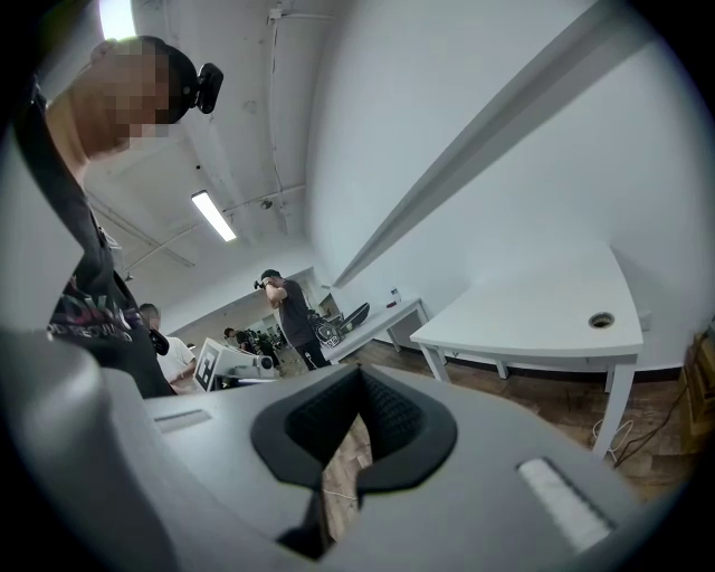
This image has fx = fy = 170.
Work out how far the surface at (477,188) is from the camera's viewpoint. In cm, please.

Looks like 70.7 cm.

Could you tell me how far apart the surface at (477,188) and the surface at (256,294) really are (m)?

About 4.078 m apart.

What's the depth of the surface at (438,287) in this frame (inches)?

Its depth is about 49.7 in.

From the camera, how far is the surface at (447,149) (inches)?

It's 24.4 in away.

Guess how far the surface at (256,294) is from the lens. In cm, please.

340.9 cm from the camera.

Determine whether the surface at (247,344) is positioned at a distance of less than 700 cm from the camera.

yes

